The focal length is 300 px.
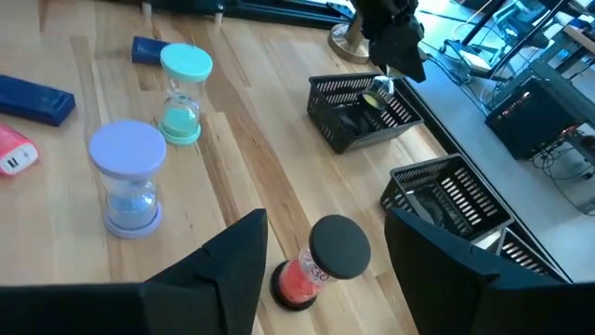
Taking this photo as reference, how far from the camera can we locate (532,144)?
2510 millimetres

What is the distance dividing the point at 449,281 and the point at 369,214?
0.310m

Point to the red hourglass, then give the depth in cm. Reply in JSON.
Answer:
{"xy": [323, 262], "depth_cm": 19.7}

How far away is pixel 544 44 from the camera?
301.8cm

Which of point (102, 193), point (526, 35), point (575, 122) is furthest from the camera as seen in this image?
point (526, 35)

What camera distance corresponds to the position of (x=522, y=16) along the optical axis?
3141mm

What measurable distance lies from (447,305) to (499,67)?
3.909 m

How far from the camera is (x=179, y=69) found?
257 millimetres

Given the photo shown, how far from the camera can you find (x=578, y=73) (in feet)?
8.365

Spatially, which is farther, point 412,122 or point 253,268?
point 412,122

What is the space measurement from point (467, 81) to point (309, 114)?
10.952 feet

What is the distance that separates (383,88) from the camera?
1.531 feet

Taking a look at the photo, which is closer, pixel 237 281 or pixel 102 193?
pixel 237 281

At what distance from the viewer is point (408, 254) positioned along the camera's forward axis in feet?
0.286

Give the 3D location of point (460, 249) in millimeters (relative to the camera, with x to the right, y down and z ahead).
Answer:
(38, 20, 72)

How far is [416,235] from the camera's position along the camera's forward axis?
8.3cm

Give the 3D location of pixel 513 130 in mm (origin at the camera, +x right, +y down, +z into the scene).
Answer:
(1844, -316, 2617)

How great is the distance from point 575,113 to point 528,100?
1.129 feet
